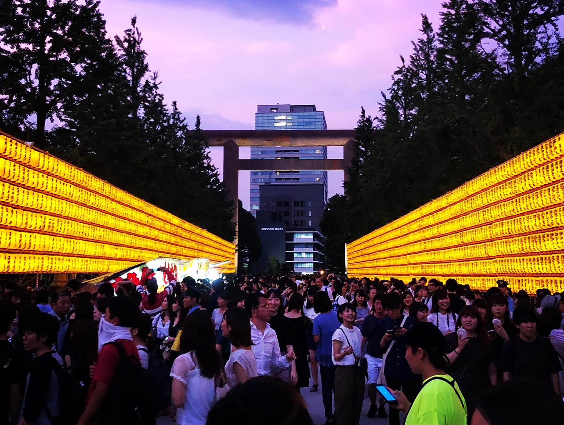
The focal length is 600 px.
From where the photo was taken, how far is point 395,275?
33387 millimetres

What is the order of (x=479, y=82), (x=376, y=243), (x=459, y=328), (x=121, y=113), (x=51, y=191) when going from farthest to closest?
(x=376, y=243)
(x=121, y=113)
(x=479, y=82)
(x=51, y=191)
(x=459, y=328)

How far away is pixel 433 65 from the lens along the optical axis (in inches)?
1425

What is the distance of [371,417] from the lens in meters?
9.14

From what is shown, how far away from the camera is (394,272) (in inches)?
1324

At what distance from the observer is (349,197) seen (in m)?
67.3

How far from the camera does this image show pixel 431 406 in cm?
318

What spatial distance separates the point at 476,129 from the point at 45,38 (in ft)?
62.9

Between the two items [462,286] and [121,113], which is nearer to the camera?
[462,286]

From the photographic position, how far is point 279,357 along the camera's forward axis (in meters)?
5.93

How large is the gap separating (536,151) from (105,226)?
15041 mm

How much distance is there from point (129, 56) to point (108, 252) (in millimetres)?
18810

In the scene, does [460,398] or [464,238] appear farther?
[464,238]

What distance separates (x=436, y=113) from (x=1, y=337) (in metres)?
24.5

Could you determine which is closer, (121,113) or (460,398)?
(460,398)

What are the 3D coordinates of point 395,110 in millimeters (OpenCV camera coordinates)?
(8354, -7562, 44250)

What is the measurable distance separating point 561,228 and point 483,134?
487 inches

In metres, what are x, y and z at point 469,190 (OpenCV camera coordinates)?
(6.28, -0.73, 20.13)

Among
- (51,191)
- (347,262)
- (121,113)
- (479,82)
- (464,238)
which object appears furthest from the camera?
(347,262)

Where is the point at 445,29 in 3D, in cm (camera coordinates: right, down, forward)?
(677, -758, 2475)

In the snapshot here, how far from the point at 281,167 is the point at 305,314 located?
45.6 metres

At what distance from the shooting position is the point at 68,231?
18.5 m

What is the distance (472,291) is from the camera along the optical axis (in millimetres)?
11326
